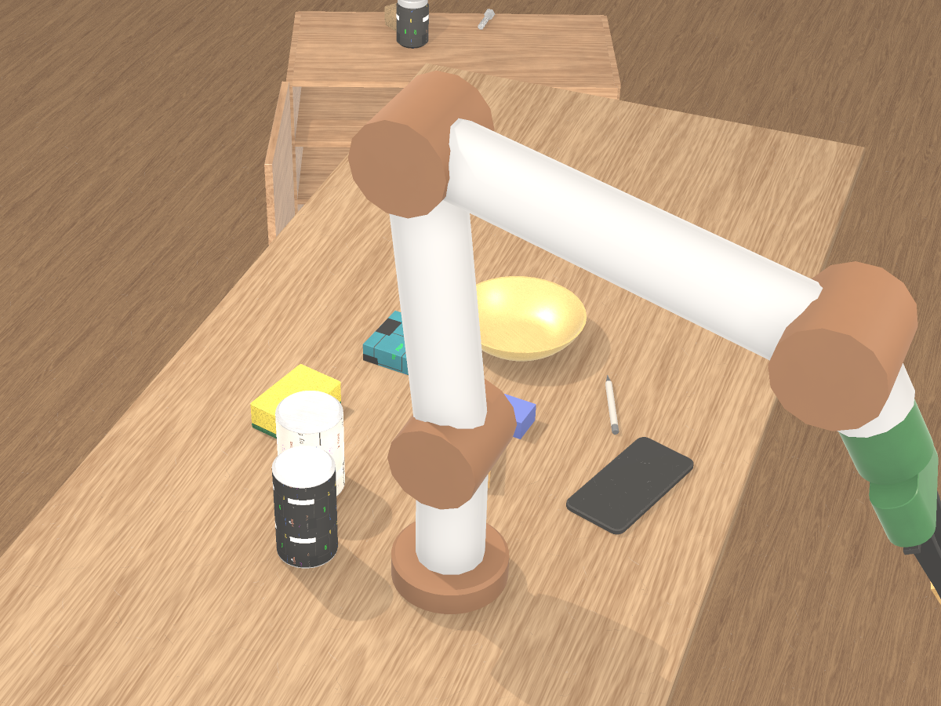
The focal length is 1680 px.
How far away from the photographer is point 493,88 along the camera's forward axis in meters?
2.681

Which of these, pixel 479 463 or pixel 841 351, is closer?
pixel 841 351

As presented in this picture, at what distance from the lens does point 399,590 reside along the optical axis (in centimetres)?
175.8

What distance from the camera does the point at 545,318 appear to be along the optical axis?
2.159 meters

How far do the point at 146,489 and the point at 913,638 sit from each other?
1.643 meters

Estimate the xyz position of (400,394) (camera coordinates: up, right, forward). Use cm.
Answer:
(-5.1, -8.5, 203.8)

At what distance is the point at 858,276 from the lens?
133.1cm

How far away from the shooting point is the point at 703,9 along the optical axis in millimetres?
5087

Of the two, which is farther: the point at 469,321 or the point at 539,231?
the point at 469,321

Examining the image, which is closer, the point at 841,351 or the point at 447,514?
the point at 841,351

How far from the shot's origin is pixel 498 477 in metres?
1.920

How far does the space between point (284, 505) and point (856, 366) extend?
68.8 cm

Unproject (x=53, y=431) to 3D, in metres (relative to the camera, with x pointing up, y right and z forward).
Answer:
(-0.158, -0.846, 3.405)

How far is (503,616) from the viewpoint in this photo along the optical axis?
1.742 metres

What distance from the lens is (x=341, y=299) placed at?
2.197m

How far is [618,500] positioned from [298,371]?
0.418 meters

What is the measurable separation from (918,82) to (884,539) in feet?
6.396
